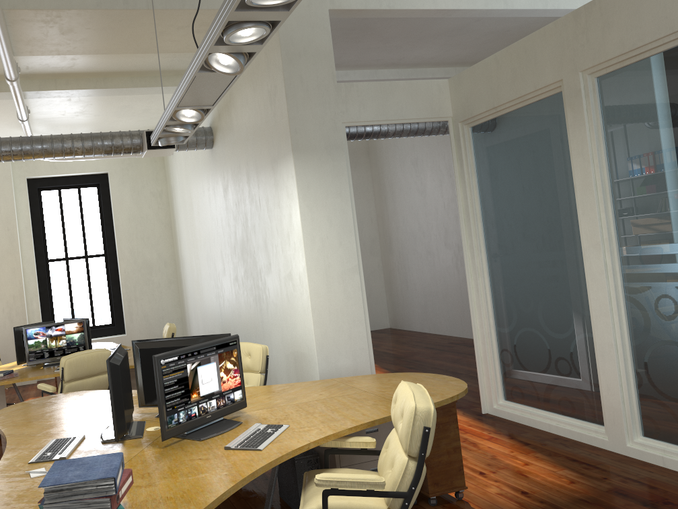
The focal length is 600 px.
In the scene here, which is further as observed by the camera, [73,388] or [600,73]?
[73,388]

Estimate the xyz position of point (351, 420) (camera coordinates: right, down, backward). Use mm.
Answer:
(70, 1020, -3752)

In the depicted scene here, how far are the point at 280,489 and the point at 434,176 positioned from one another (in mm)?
8329

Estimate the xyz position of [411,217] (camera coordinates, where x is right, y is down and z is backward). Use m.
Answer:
(1.43, -0.76, -12.66)

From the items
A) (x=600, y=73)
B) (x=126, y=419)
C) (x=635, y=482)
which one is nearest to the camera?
(x=126, y=419)

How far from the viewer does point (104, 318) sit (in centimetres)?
1856

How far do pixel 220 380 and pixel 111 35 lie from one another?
3.68 m

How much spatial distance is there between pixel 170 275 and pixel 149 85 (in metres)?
5.01

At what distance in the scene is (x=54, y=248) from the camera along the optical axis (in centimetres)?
1761

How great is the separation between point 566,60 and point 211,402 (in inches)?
150

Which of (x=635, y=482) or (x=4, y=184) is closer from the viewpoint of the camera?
(x=635, y=482)

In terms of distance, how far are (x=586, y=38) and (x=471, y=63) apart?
16.2ft

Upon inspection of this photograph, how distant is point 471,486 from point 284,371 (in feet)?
8.22

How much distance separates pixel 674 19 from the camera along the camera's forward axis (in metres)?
4.34

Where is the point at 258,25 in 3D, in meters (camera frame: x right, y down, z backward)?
(-0.38, -1.08, -2.80)

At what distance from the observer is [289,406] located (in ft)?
13.8

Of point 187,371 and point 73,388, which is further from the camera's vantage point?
point 73,388

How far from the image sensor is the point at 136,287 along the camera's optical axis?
11510mm

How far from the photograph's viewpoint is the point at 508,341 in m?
6.17

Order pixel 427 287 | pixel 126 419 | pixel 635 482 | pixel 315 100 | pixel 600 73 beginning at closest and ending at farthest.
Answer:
pixel 126 419, pixel 635 482, pixel 600 73, pixel 315 100, pixel 427 287

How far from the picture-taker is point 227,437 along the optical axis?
3.53m

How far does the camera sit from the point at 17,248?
10351 millimetres

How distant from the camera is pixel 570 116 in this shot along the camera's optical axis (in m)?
5.14
